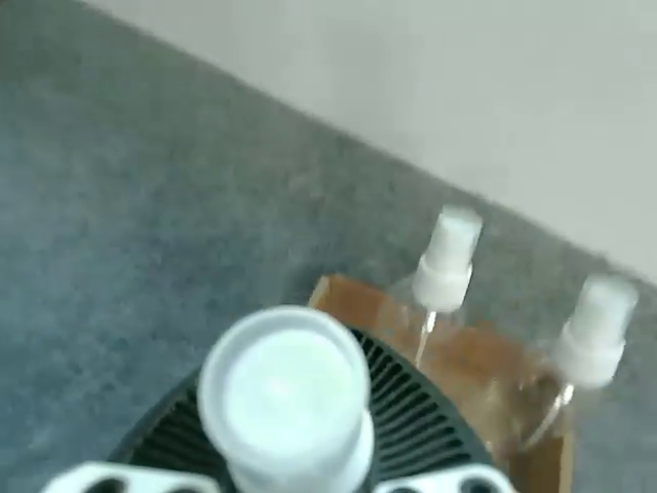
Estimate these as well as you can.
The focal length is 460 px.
Report the depth value at the point at x=307, y=57. I need it in m.
0.390 meters
From the camera, how far is the point at x=182, y=157, in m?
0.372 meters
What's the camera's distance to the point at x=566, y=135, in m?
0.322 meters
Tell me the distance from the viewpoint to the point at x=33, y=166. I need it in m.
0.347 meters
Straight-line distance, the point at x=352, y=150 to the point at x=33, y=166, in m?
0.248 meters
So how far away from us is the point at x=352, y=150 in this picture, in m?
0.403 meters
Measure the point at x=182, y=157 to the point at x=307, y=57, straight line. I need it in m.
0.134 meters
